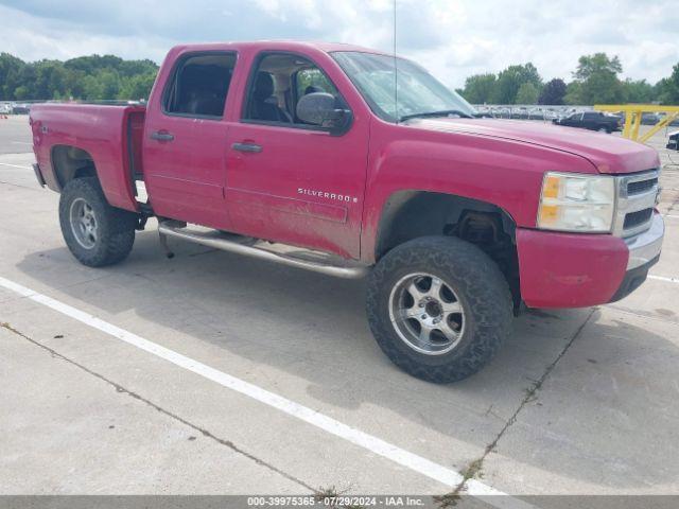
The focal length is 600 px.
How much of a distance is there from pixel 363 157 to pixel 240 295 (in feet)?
6.59

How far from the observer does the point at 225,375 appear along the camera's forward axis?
12.2 ft

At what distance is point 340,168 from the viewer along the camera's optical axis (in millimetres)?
3893

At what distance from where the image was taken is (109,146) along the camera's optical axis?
17.2ft

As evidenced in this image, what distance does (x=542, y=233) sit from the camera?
10.6ft

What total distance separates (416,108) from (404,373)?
1.82m

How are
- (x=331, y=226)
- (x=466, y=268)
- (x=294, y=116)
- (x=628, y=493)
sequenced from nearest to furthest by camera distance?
(x=628, y=493) < (x=466, y=268) < (x=331, y=226) < (x=294, y=116)

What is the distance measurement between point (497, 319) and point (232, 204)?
2.21m

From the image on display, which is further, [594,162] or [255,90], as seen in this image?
[255,90]

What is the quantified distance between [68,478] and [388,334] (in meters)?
1.95

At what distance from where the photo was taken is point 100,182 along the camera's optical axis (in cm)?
557

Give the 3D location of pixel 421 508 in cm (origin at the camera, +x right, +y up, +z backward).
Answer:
(36, -111, -260)

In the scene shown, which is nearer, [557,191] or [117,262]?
[557,191]

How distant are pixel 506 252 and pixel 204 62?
9.95ft

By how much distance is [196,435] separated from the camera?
308cm

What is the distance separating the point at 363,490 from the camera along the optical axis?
2701 mm

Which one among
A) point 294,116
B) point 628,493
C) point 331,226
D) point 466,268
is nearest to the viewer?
point 628,493

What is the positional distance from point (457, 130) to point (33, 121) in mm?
4622

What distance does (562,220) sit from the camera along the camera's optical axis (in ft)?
10.5

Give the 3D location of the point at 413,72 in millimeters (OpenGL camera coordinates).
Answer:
(592, 1462, -4805)

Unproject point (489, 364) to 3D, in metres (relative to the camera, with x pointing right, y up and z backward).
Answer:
(0.97, -0.71, -3.85)

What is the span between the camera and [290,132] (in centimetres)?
416

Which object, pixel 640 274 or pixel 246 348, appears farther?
pixel 246 348
